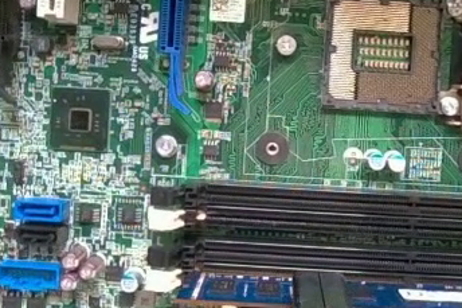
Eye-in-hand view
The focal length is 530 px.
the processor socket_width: 0.04 meters.
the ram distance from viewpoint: 0.18 meters.
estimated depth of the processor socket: 0.20 meters.
